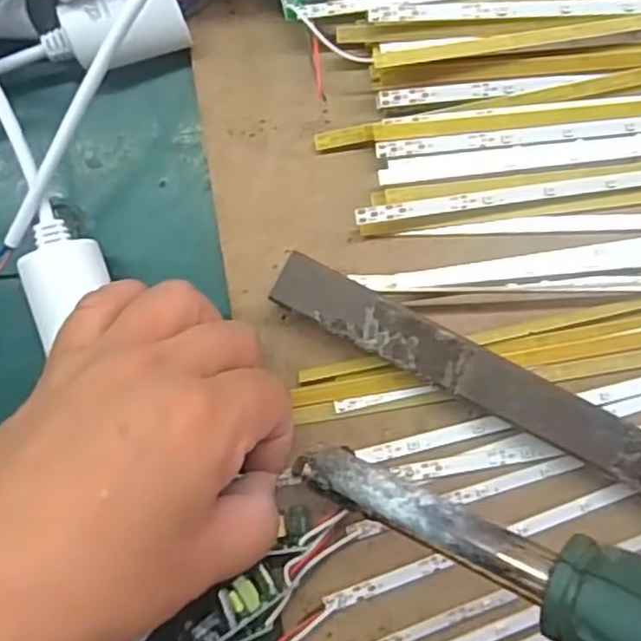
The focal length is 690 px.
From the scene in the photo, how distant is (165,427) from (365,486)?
0.066 m

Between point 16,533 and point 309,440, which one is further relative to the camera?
point 309,440

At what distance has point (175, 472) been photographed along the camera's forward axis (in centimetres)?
19.2

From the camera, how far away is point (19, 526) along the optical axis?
17.9cm

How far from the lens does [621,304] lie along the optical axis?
264 mm

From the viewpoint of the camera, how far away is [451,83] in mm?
257

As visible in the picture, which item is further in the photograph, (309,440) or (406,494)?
(309,440)

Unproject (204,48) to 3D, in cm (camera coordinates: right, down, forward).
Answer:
(-4.7, -11.1, 27.2)

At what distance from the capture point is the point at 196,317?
0.239 meters

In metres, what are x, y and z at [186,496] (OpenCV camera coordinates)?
(-0.035, 0.046, 0.195)

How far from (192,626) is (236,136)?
17.6 centimetres

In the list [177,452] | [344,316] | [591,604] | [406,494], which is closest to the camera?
[591,604]

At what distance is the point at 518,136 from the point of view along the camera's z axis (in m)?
0.261

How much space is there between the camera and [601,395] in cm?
26.0

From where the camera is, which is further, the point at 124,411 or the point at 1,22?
the point at 1,22

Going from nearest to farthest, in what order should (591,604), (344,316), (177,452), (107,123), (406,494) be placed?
(591,604), (177,452), (406,494), (344,316), (107,123)

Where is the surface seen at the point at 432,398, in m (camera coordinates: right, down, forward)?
(0.043, 0.028, 0.262)

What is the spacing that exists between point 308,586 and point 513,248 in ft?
0.484

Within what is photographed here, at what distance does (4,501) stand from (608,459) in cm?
19.0

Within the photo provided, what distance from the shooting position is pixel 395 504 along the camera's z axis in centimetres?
21.3

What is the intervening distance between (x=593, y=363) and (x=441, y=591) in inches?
4.02

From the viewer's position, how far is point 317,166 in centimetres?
27.1

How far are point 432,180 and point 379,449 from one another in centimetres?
10.4
